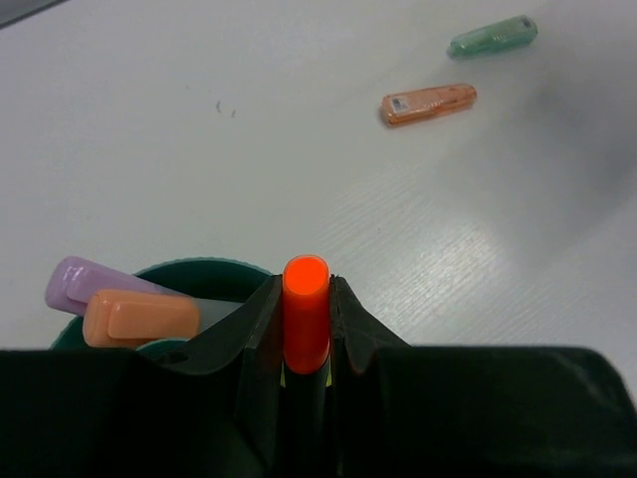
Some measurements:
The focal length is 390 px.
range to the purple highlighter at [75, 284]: 15.6 centimetres
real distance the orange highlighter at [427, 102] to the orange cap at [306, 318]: 26.9 centimetres
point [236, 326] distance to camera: 9.6 centimetres
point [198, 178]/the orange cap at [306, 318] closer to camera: The orange cap at [306, 318]
